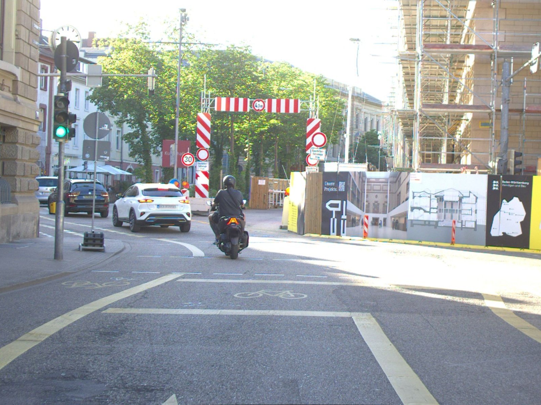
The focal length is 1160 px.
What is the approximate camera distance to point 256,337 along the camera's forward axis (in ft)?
38.9

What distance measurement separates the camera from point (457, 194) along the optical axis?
1270 inches

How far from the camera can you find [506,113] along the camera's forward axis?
1524 inches

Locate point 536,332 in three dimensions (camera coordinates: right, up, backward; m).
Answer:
(2.99, -1.46, -12.99)

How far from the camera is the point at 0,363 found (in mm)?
9835

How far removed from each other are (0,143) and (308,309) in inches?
487

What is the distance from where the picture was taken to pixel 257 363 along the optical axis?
10.1 meters

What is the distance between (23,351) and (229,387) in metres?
2.63

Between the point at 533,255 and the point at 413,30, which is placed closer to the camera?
the point at 533,255

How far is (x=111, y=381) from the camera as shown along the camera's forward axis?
9.03m

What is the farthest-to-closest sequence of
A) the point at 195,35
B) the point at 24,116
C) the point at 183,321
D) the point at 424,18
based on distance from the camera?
the point at 195,35
the point at 424,18
the point at 24,116
the point at 183,321

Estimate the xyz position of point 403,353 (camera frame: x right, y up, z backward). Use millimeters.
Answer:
(1252, -1417, -10922)

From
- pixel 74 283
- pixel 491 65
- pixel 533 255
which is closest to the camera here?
pixel 74 283

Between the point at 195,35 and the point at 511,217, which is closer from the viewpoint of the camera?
the point at 511,217

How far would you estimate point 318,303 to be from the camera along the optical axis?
50.2 ft

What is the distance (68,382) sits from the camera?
29.6 ft

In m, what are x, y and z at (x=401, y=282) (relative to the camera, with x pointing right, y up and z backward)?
(2.23, -1.36, -19.64)

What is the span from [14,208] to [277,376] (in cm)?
1779

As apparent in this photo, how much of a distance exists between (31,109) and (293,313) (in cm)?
1534

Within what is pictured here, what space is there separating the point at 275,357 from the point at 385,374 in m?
1.22

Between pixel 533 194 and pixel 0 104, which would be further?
pixel 533 194

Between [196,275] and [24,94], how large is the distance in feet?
33.5

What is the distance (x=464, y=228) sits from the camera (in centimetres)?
3179
